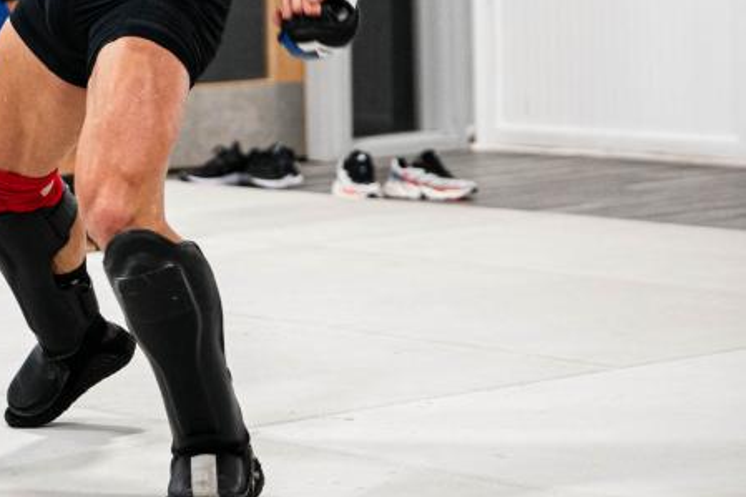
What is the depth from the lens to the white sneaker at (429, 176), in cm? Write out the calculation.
Edges: (383, 182), (477, 187)
Real size across the view ≈ 34.9 cm
Size in the image = sqrt((477 - 383)^2 + (187 - 182)^2) = 94 px
Focal length ≈ 4630 px
Depth = focal length * real size / size in the image = 4630 * 34.9 / 94 = 1719.0 cm
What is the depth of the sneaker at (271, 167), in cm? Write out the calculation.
Edges: (239, 175), (304, 175)
Real size across the view ≈ 25.3 cm
Size in the image = 304 - 239 = 65 px
Depth = focal length * real size / size in the image = 4630 * 25.3 / 65 = 1802.1 cm
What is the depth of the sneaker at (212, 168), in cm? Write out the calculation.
Edges: (182, 182), (239, 143)
Real size across the view ≈ 27.2 cm
Size in the image = sqrt((239 - 182)^2 + (182 - 143)^2) = 69 px
Depth = focal length * real size / size in the image = 4630 * 27.2 / 69 = 1825.2 cm
